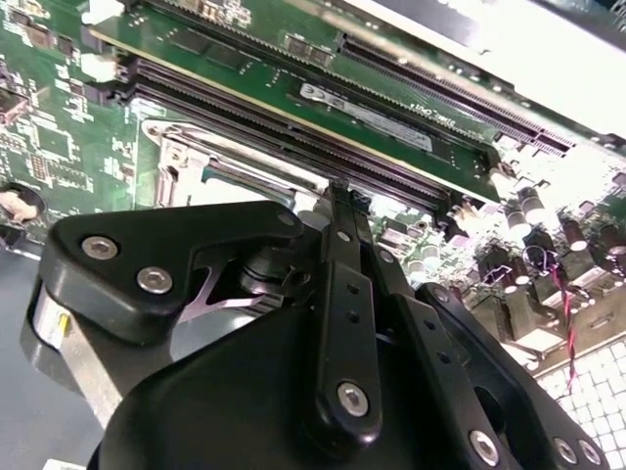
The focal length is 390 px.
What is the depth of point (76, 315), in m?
0.070
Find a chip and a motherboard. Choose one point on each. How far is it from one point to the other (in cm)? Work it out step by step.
Chip: at (188, 39), depth: about 11.9 cm
Motherboard: at (147, 103), depth: about 15.7 cm
Offset across the image: about 2.9 cm
Depth offset = 15.7 - 11.9 = 3.8 cm
Distance = sqrt(offset across the image^2 + depth offset^2) = sqrt(2.9^2 + 3.8^2) = 4.8 cm
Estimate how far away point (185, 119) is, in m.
0.159
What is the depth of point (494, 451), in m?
0.064
